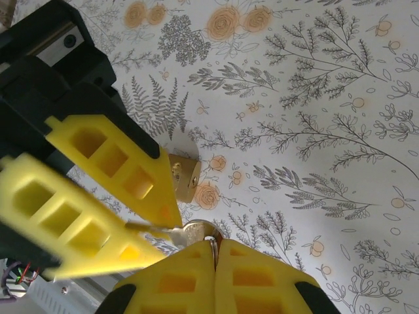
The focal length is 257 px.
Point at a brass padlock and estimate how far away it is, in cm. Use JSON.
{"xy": [184, 176], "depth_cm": 27.7}
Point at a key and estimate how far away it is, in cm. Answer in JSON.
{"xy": [194, 230], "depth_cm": 9.7}
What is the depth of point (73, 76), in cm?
12.1
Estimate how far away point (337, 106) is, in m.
0.231
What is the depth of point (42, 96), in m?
0.091
